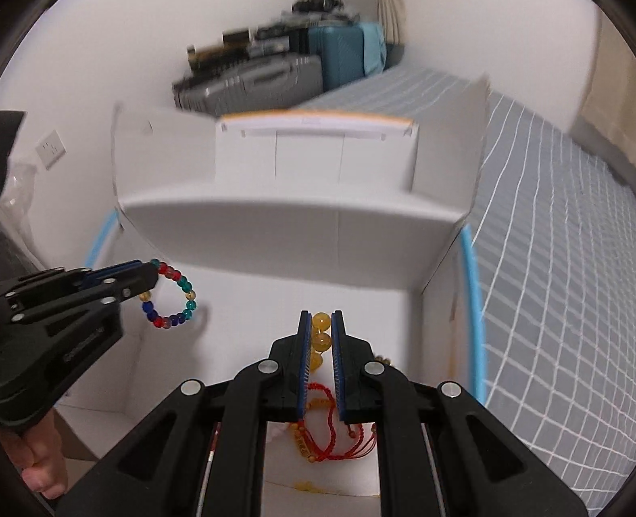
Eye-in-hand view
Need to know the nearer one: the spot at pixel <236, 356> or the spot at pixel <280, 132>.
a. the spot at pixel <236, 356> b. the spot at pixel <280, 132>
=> a
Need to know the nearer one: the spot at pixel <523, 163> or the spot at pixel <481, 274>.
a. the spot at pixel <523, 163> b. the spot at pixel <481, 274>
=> b
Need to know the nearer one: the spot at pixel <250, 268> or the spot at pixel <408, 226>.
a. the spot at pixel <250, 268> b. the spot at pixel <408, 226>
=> b
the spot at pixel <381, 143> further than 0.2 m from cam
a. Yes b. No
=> a
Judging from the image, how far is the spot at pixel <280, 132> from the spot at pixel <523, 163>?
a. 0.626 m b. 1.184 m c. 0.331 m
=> a
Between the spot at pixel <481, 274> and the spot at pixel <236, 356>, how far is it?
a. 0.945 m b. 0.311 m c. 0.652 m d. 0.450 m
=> b
